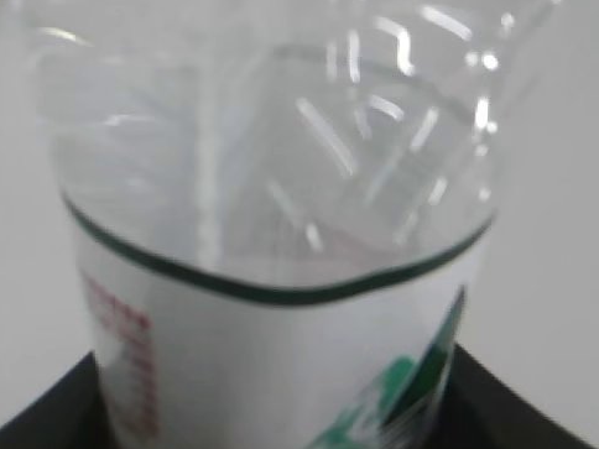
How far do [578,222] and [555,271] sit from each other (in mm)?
40

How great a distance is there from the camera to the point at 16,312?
43.6cm

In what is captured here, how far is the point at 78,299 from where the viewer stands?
44.0cm

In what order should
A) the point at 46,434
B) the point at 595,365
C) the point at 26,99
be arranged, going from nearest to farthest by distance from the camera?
the point at 46,434, the point at 595,365, the point at 26,99

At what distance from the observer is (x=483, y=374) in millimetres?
98

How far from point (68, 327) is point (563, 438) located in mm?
406

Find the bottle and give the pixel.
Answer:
[274, 356]

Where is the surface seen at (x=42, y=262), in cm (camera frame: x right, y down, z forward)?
(-19.4, 2.9, 45.3)

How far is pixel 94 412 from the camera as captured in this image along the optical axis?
0.086 meters

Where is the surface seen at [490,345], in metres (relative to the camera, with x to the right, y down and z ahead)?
(0.128, 0.081, 0.413)

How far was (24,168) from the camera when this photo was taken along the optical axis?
489 mm

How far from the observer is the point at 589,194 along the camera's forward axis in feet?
1.441

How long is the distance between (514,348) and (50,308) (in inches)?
12.86

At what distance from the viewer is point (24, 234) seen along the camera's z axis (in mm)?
463

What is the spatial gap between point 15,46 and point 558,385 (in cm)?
52.0

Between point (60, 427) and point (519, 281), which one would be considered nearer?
point (60, 427)

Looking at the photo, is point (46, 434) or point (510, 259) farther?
point (510, 259)

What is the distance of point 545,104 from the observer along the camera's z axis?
17.76 inches
